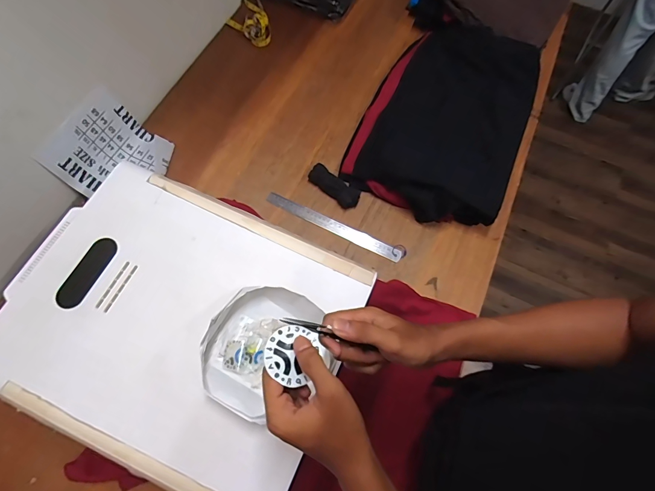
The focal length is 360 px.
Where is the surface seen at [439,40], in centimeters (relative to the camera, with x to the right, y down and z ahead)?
(28.4, -51.8, 89.6)

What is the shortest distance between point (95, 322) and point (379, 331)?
0.445 metres

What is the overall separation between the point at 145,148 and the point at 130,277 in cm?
41.8

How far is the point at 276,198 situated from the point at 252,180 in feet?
0.247

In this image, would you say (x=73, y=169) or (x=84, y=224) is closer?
(x=84, y=224)

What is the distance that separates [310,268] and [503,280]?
4.329 feet

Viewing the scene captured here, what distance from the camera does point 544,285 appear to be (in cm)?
160.3

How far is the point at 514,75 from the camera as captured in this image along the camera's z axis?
86.3 centimetres

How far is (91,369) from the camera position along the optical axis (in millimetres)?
516

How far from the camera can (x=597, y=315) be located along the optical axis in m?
0.397

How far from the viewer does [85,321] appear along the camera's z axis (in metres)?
0.541

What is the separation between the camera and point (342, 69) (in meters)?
0.976

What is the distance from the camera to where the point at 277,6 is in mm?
1017

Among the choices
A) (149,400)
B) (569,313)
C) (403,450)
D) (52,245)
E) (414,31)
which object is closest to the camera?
(569,313)

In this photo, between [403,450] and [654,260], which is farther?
[654,260]

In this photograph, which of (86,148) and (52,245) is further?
(86,148)

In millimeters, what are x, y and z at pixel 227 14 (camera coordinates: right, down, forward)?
(-307, -709, 1093)

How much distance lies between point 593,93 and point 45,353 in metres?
2.365

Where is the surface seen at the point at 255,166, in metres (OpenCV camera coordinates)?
(-0.171, -0.186, 0.842)

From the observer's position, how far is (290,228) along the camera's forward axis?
80.3 centimetres

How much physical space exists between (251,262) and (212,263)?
0.065 metres

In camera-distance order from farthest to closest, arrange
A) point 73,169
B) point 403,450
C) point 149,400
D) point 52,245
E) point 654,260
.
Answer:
point 654,260 > point 73,169 > point 403,450 > point 52,245 > point 149,400

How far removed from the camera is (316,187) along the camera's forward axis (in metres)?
0.830
